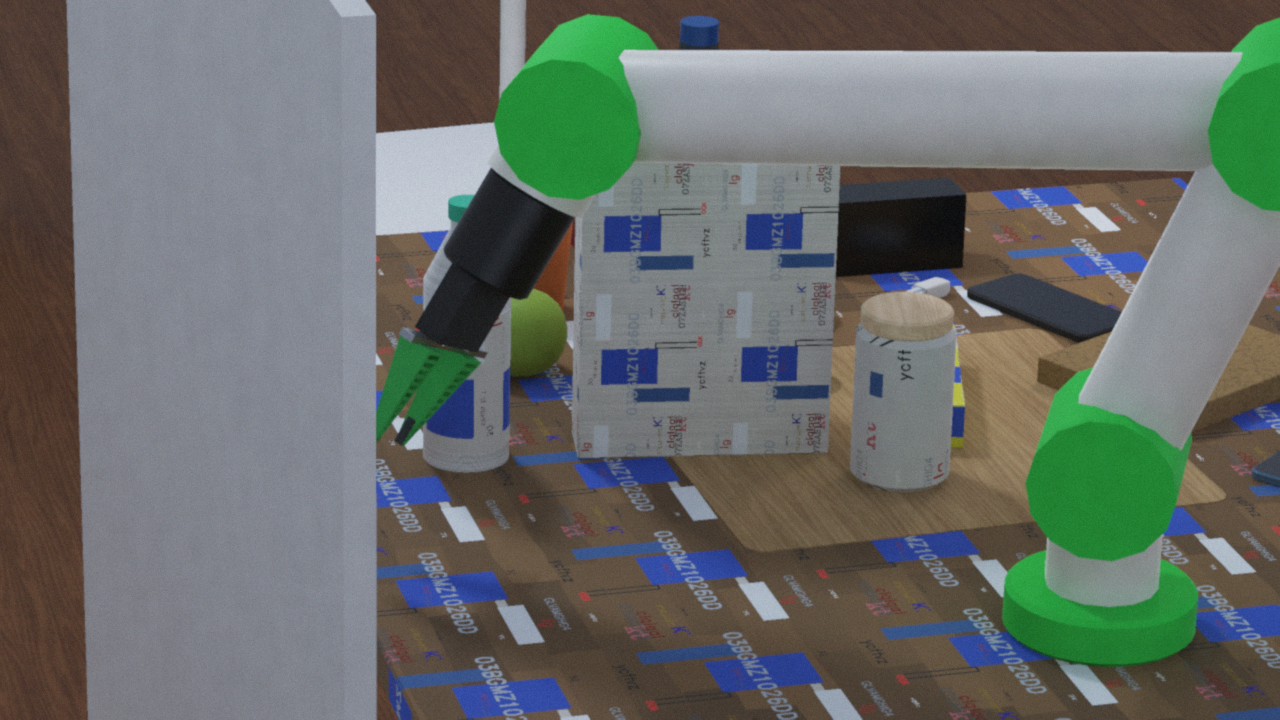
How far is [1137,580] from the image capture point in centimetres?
288.5

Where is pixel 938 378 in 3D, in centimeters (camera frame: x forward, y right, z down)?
(311.9, 22.6, 1.4)

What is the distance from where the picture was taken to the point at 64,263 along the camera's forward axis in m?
5.493

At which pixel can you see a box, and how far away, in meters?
(705, 311), 3.165 meters

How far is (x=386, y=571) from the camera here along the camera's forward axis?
299.8 cm

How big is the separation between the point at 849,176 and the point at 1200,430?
2.638 metres

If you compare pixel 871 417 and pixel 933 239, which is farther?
pixel 933 239

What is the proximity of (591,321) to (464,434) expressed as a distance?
131 mm

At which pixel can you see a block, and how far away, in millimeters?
(900, 227), 3590 millimeters

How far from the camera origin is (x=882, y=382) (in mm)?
3116

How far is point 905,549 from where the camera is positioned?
3055 millimetres

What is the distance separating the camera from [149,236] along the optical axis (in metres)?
3.157

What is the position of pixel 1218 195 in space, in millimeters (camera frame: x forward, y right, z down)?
(2768, 389, -111)

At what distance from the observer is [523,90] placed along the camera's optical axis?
2.906 metres

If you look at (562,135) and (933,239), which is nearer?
(562,135)

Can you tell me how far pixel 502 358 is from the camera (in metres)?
3.153

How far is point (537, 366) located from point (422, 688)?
0.563 m

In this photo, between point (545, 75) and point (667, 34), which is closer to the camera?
point (545, 75)

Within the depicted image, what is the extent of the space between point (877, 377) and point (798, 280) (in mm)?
105
